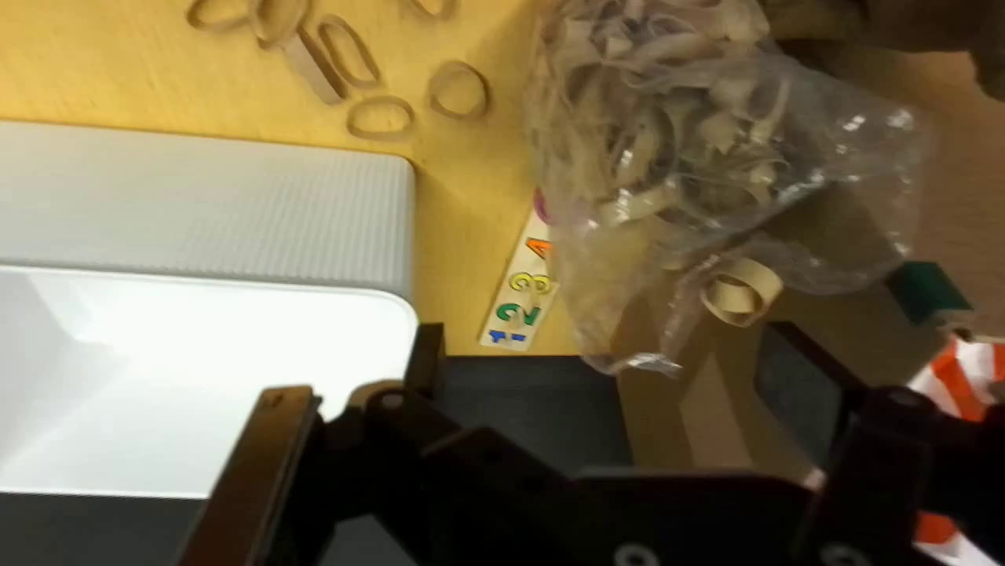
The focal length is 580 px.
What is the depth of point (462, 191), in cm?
47.9
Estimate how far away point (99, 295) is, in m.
0.557
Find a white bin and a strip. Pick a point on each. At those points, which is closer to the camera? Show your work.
White bin: pixel (207, 254), depth ≈ 34.5 cm
Strip: pixel (333, 24), depth ≈ 38.0 cm
Depths: 34.5 < 38.0
Answer: white bin
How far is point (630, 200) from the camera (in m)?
0.217
